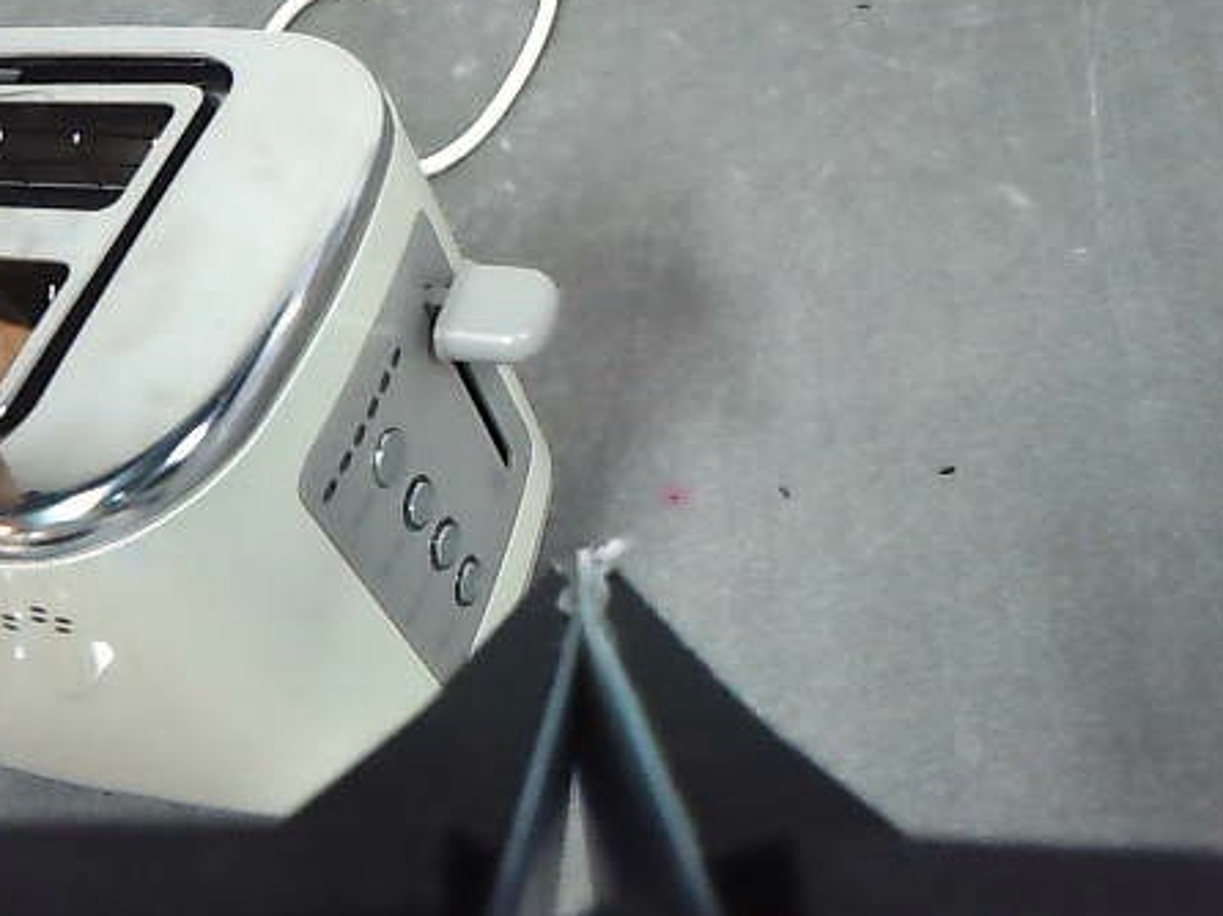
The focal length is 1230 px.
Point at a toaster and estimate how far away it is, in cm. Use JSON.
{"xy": [127, 459], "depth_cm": 23.9}
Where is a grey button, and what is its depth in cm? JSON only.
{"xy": [390, 451], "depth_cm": 29.3}
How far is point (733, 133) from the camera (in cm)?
51.4
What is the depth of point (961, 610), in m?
0.371
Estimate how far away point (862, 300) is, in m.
0.447
